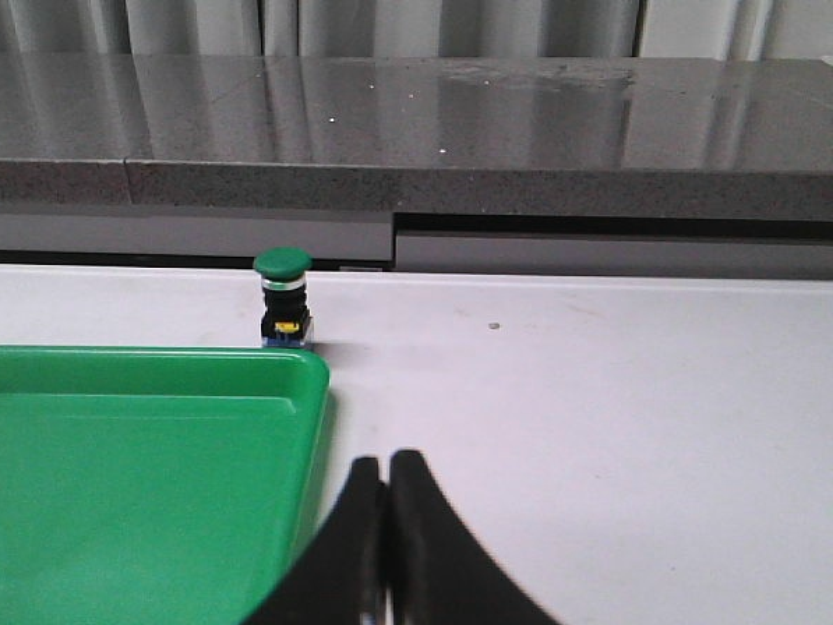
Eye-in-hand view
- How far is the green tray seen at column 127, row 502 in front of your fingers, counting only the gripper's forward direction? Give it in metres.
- 0.208 m forward.
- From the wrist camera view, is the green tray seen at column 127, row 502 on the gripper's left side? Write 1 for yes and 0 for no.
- 1
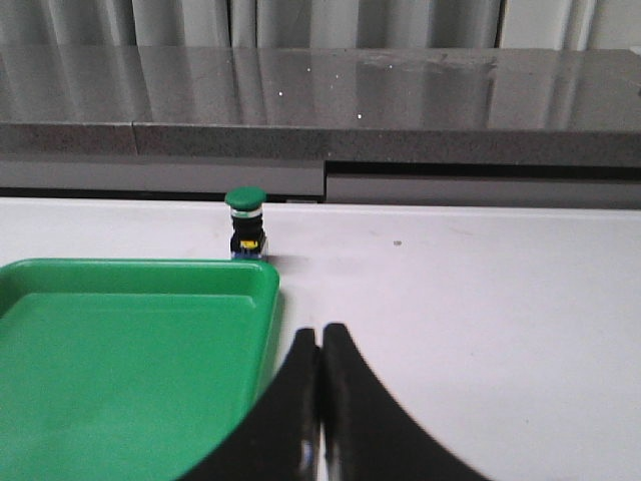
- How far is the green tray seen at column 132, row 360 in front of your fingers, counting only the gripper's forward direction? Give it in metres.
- 0.218 m forward.
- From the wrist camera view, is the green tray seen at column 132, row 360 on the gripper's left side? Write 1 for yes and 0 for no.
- 1
